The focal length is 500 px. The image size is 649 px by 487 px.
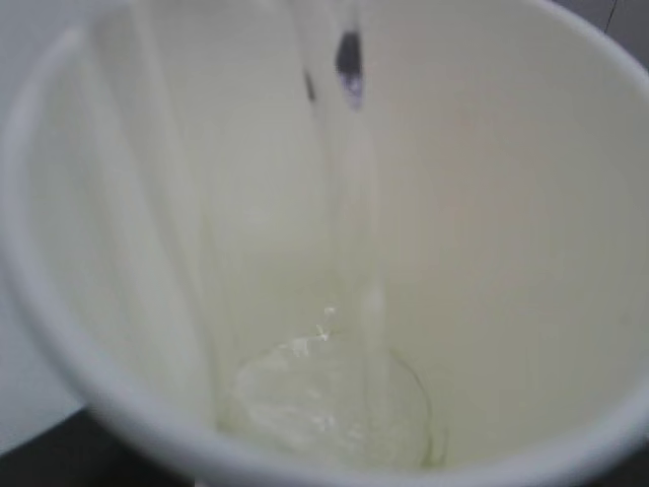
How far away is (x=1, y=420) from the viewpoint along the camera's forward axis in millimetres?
278

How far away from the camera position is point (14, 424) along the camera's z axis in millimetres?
277
